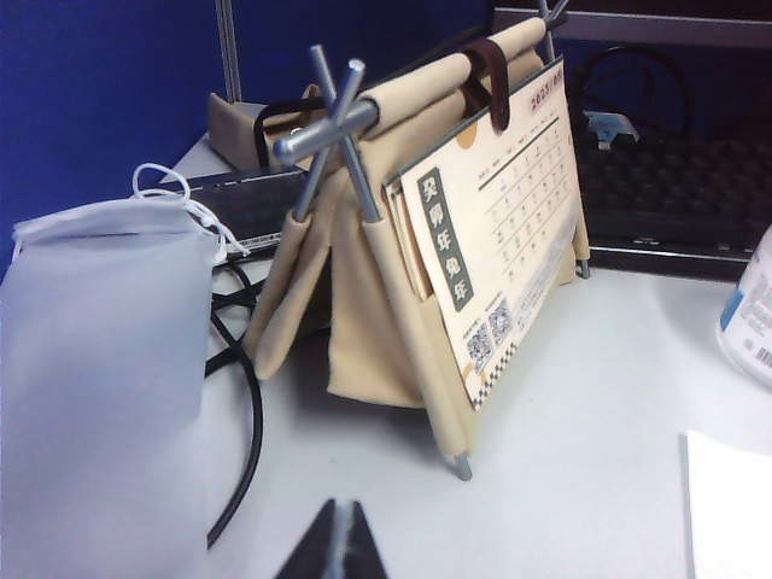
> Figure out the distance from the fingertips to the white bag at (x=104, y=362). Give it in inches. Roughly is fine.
9 in
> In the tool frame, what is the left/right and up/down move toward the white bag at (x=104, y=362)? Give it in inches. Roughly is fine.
5 in to the left, then 3 in down
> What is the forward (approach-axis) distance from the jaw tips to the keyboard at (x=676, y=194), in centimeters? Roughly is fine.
31 cm
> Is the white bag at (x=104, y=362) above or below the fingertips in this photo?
above
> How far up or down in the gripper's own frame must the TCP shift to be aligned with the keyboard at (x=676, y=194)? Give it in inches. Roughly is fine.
2 in down
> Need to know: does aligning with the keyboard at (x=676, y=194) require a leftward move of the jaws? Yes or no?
no
